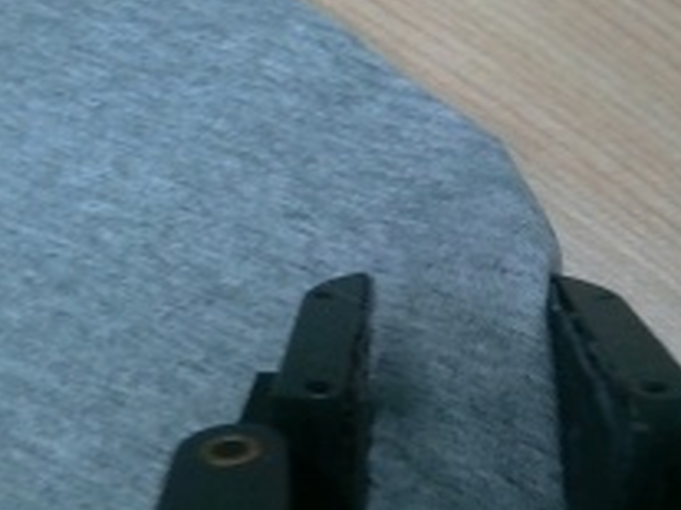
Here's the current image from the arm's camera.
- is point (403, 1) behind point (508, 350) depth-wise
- yes
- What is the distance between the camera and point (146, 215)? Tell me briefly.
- The distance between the lens and point (146, 215) is 10.6 cm.
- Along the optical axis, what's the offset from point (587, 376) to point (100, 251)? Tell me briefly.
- From the viewpoint, point (100, 251) is farther than point (587, 376) by approximately 2.3 cm.
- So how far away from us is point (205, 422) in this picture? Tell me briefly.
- In camera coordinates, point (205, 422) has a depth of 9.3 cm.
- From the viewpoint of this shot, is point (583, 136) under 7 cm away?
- no
